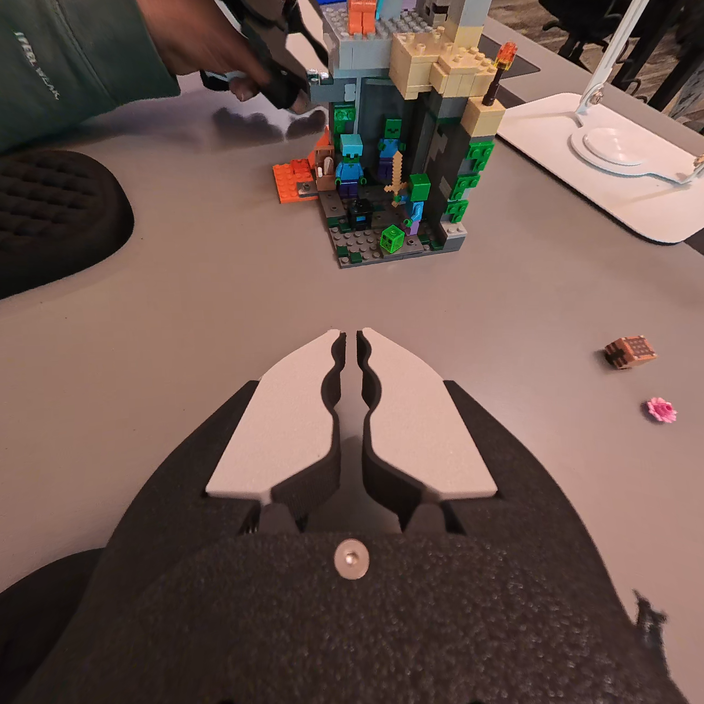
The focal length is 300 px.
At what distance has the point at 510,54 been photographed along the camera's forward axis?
0.147m

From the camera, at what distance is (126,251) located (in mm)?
214

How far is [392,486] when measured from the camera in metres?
0.069

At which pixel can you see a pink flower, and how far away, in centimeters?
(662, 410), 17.4 centimeters

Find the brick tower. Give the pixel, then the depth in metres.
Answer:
[400,125], 0.223 metres

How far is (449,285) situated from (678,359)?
0.157 m

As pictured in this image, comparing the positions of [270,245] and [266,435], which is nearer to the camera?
[266,435]

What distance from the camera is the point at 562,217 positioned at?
261mm

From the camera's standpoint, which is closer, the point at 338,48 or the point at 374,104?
the point at 338,48

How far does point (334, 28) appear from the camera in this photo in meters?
0.177

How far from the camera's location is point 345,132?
0.225 m

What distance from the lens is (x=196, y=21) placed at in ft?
0.760

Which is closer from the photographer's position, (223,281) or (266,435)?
(266,435)

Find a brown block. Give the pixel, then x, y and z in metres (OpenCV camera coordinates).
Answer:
[630, 351], at (0.169, 0.000, 0.179)

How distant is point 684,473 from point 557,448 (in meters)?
0.069

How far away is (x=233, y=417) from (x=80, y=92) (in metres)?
0.334

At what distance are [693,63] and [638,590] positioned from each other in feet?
6.604

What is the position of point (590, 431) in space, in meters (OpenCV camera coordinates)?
(0.138, 0.046, 0.171)

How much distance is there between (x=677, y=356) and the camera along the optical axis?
0.652ft

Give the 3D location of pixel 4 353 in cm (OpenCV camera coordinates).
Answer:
(-20.3, 0.1, 17.2)
